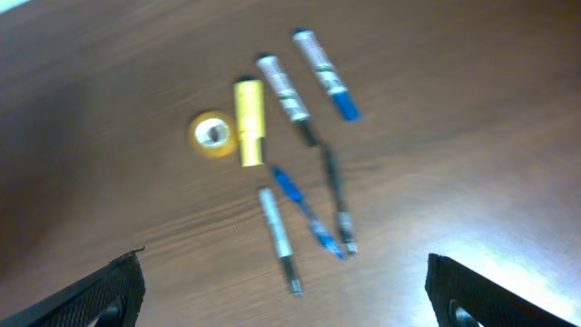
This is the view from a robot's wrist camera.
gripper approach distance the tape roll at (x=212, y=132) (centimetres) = 30
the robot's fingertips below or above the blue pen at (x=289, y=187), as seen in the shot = below
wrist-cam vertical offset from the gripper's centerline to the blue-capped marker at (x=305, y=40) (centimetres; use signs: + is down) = -6
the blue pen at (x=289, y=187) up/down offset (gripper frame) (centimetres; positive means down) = 11
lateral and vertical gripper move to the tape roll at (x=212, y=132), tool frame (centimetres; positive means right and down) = [-10, 5]
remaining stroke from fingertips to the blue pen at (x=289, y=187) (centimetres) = 25
